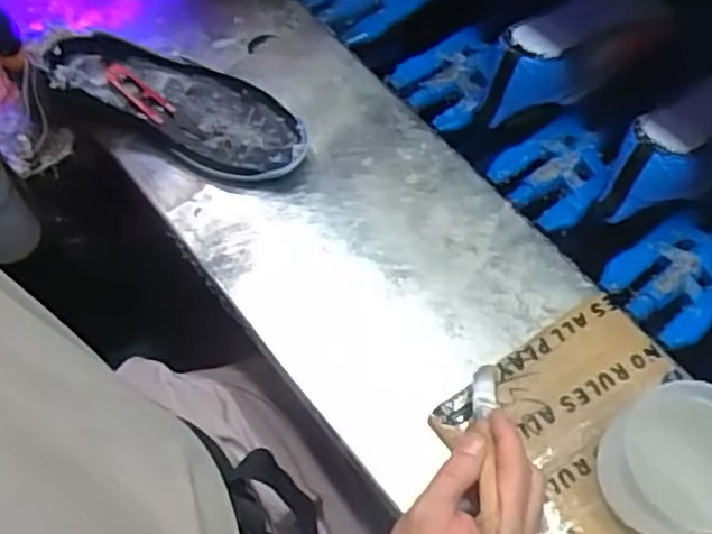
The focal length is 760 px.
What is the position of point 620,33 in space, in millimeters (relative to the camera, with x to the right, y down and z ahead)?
(246, -217, 705)

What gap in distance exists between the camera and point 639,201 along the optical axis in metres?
0.638

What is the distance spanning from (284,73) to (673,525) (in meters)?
0.489

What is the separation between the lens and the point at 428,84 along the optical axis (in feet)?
2.474

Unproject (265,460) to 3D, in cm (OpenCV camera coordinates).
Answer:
(-6.4, 13.7, 53.8)

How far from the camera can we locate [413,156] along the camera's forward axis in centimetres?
67.0

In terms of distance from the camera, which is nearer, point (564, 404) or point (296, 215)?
point (564, 404)

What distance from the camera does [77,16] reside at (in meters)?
0.755

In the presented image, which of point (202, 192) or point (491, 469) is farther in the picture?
point (202, 192)

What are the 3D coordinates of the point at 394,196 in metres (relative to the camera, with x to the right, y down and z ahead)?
(0.033, -0.060, 0.650)

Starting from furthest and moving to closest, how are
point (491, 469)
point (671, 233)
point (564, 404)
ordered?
point (671, 233), point (564, 404), point (491, 469)

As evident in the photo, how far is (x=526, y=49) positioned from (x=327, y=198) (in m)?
0.217

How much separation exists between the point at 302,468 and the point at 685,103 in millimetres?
463

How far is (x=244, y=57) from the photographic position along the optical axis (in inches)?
28.40

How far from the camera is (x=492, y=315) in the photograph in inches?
23.77

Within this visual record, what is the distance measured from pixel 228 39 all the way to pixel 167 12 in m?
0.071

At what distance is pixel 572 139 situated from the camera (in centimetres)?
71.8

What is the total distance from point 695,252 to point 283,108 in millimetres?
385

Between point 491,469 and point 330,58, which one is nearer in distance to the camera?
point 491,469

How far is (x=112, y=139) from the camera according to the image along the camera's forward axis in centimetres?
67.6

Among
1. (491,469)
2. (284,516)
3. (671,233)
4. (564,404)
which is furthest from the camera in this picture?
(671,233)

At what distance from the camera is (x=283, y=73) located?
2.310 ft

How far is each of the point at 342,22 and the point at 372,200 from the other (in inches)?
9.77
